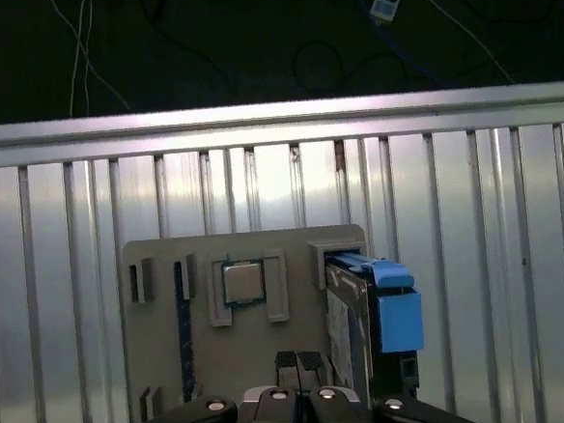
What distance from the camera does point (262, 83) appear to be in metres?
1.182

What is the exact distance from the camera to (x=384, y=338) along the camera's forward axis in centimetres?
17.6

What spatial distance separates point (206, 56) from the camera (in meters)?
1.177

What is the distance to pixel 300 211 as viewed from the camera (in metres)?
0.344

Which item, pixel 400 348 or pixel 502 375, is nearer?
pixel 400 348

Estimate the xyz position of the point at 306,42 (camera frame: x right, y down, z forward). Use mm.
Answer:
(75, -521, 1191)

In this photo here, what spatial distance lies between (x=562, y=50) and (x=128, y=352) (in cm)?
151.4

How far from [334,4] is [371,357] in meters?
1.246

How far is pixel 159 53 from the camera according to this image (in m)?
1.172

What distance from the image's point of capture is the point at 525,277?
350mm

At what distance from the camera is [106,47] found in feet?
3.835

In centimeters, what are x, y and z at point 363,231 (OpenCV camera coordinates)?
(7.1, 1.7, 33.5)

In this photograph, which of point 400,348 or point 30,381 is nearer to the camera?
point 400,348

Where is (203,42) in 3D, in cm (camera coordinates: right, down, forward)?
(-24.2, -51.9, 117.7)

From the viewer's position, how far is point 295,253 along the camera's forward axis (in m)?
0.328

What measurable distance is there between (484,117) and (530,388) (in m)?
0.246

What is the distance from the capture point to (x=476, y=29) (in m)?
1.227

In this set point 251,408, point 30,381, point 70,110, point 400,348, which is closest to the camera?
point 251,408

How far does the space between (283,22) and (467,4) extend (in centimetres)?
58.7

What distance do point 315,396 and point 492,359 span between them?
11.69 inches

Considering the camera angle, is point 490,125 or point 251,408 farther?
point 490,125

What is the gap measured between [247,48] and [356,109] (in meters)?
0.947

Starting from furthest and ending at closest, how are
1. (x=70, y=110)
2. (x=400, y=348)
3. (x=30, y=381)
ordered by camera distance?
(x=70, y=110) > (x=30, y=381) > (x=400, y=348)
